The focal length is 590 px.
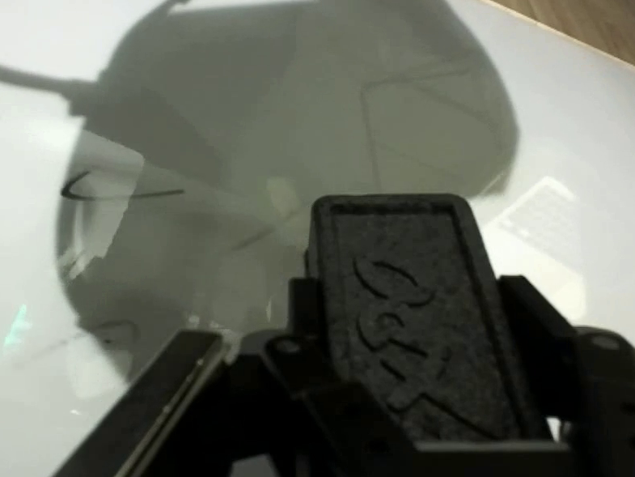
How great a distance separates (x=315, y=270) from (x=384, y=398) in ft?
0.148

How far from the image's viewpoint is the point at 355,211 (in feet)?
0.571

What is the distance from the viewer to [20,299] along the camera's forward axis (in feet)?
0.687

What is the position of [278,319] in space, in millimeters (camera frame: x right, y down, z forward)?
(-17, 34, 251)

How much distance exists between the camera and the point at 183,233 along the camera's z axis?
0.839 ft

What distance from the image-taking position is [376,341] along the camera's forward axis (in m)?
0.143

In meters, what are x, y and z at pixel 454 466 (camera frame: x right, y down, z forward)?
(0.021, 0.035, 0.090)

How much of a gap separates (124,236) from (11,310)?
53 millimetres

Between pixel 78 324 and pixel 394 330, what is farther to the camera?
pixel 78 324

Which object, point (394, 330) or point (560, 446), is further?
point (394, 330)

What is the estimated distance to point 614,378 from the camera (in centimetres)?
10.9

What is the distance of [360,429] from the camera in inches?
3.55

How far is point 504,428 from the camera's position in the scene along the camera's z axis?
13.0cm

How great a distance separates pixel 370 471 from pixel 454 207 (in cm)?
10.8

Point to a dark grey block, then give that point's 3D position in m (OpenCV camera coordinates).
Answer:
(413, 268), at (0.026, 0.008, 0.160)

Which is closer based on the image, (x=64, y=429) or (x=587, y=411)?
(x=587, y=411)

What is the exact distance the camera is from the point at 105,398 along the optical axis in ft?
0.657
